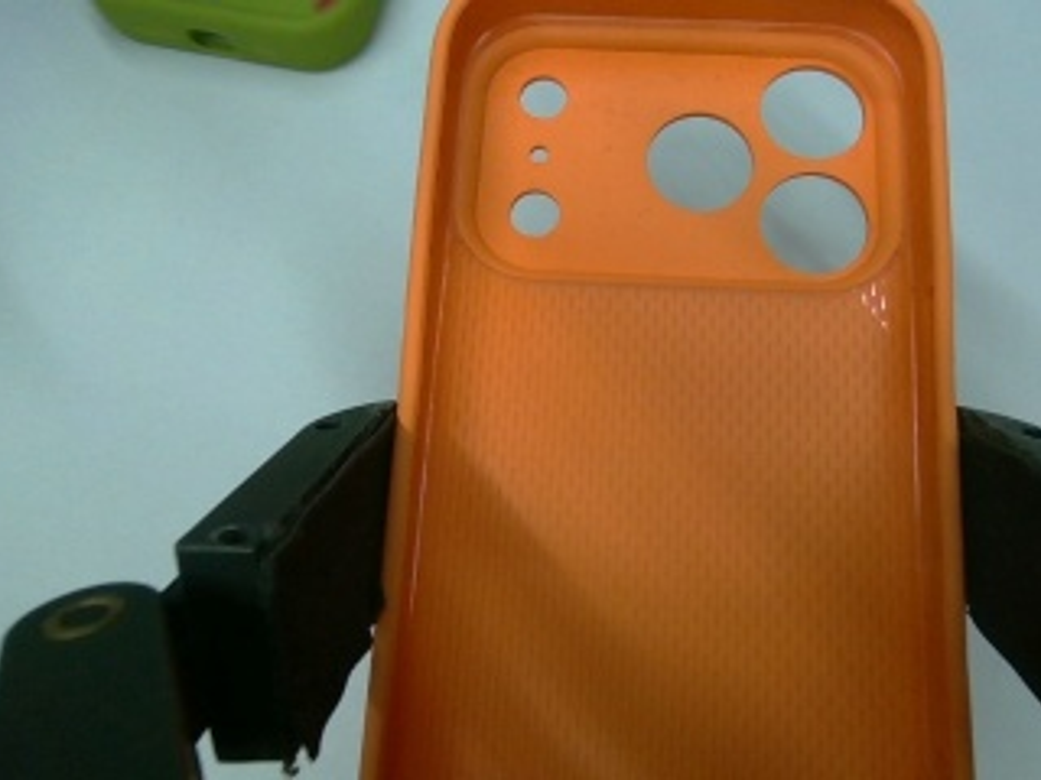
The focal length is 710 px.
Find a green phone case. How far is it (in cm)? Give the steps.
Pixel: (294, 34)
Edge pixels: (125, 35), (369, 35)
Apparent span = 369 - 125 = 244 px
True span: about 6.5 cm
Distance from the camera = focal length * true span / apparent span = 710 * 6.5 / 244 = 18.9 cm
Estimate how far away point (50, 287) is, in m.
0.168
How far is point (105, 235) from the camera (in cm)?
17.2
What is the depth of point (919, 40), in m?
0.093
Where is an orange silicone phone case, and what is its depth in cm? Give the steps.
Pixel: (671, 612)
Edge pixels: (401, 390), (951, 390)
Apparent span = 951 - 401 = 550 px
True span: about 6.8 cm
Distance from the camera = focal length * true span / apparent span = 710 * 6.8 / 550 = 8.8 cm
